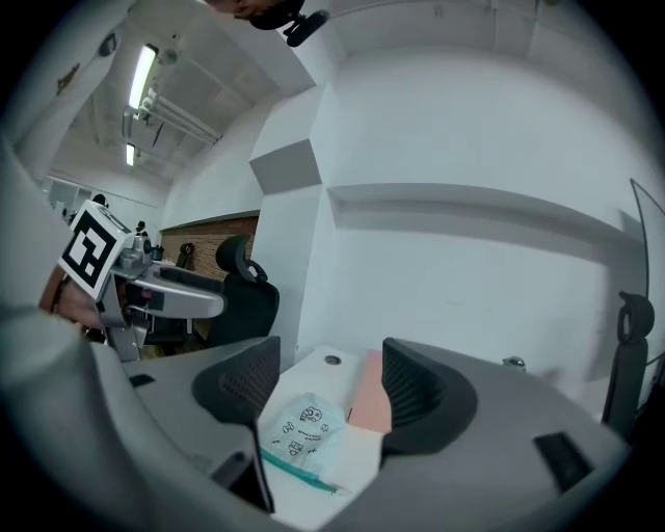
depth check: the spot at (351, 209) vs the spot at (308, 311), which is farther spot at (351, 209)
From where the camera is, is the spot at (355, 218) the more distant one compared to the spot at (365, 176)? yes
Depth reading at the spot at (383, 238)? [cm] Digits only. 70.3
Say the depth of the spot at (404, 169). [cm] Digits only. 54.0
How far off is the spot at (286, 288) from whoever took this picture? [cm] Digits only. 66.3
